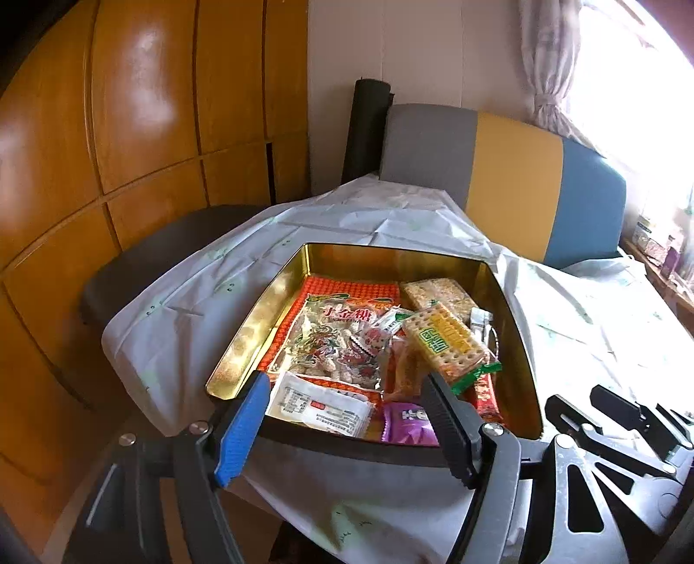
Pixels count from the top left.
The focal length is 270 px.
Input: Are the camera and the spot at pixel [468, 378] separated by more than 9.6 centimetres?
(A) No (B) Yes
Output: B
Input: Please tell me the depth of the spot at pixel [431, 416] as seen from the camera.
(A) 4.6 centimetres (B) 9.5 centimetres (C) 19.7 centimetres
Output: B
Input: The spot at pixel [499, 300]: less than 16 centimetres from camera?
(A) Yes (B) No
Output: B
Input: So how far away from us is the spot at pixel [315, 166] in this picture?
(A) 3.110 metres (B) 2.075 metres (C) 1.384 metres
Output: C
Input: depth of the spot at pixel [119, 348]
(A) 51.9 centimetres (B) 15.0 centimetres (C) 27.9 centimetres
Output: C
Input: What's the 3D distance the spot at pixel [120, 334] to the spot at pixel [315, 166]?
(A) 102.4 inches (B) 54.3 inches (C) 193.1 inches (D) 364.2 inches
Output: B
